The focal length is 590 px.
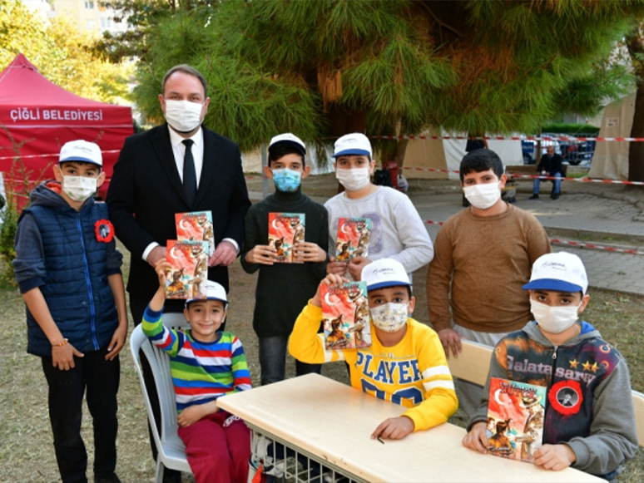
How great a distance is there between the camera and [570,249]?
9.70m

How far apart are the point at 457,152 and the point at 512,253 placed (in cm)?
1828

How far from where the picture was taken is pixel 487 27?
5629mm

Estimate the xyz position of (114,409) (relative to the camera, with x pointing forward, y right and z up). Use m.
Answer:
(3.27, -1.15, -0.93)

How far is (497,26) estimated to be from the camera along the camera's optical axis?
5.50 m

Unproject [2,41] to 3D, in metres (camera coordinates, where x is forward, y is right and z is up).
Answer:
(16.25, -8.81, 5.50)

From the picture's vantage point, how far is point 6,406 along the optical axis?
474cm

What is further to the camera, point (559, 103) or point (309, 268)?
point (559, 103)

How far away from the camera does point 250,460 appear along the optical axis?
2.54m

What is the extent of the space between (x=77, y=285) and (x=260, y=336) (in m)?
1.00

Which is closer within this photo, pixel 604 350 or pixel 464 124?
pixel 604 350

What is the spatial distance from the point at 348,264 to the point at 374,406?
823 millimetres

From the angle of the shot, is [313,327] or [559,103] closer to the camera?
[313,327]

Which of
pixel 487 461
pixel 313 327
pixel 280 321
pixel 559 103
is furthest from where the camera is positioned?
pixel 559 103

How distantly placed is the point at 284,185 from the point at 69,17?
32950 millimetres

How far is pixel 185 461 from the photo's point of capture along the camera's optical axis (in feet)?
9.23

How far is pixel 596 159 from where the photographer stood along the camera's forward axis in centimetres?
1822

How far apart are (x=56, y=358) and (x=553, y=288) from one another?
2.36 m

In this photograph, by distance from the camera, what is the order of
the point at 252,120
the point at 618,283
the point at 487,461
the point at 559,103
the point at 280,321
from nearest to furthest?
the point at 487,461 < the point at 280,321 < the point at 252,120 < the point at 618,283 < the point at 559,103

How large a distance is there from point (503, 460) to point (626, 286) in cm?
669

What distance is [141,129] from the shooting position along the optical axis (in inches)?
846

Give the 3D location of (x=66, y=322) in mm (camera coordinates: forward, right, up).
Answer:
(3012, -1302, -412)

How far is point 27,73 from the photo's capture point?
12555mm
